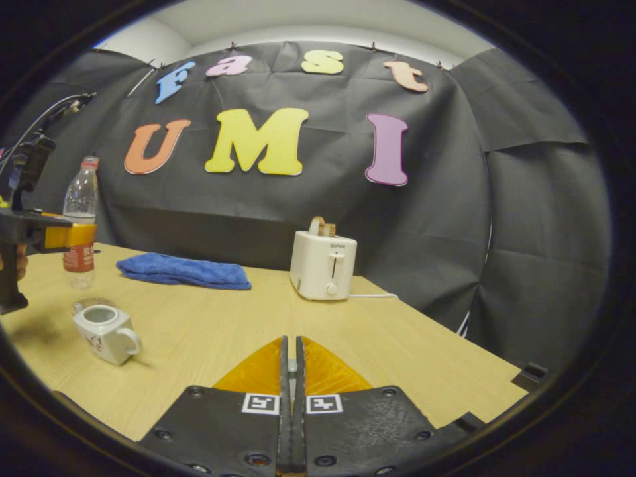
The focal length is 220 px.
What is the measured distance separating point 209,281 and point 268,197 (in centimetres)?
36.7

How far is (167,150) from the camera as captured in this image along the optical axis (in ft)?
2.096

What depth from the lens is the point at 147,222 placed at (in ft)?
2.111

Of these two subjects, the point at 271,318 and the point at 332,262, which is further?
the point at 332,262

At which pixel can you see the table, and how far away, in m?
(213, 344), 0.239 m

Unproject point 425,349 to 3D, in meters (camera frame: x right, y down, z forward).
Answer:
(0.189, 0.200, 0.290)

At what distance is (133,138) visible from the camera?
58.2cm

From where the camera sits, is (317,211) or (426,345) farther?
(317,211)

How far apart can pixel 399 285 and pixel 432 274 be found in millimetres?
134

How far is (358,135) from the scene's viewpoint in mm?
688

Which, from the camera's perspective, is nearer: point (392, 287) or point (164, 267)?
point (164, 267)

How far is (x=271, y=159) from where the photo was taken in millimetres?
688

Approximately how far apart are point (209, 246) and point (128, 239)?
37.6 cm

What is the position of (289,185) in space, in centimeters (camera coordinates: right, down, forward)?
(-9.0, -19.8, 69.8)

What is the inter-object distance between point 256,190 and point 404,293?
2.138 ft

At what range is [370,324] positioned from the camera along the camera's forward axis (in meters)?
0.387

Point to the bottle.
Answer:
[80, 196]

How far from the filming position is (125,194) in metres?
0.595

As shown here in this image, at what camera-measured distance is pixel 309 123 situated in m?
0.685
